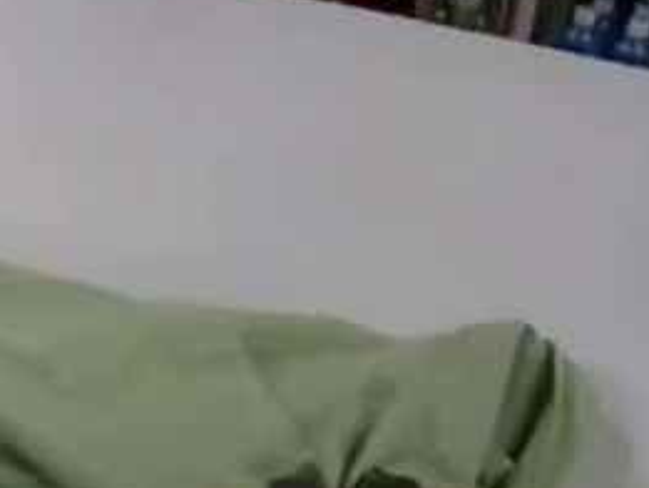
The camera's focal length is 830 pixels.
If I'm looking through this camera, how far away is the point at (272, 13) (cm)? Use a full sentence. In this image, the depth of the point at (272, 13) is roughly 66.2 centimetres.
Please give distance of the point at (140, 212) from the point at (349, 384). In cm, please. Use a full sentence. In the real scene, the point at (140, 212) and the point at (349, 384) are separated by 17.0 centimetres, point to point.
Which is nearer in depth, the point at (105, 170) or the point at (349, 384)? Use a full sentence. Measured from the camera, the closer of the point at (105, 170) and the point at (349, 384) is the point at (349, 384).
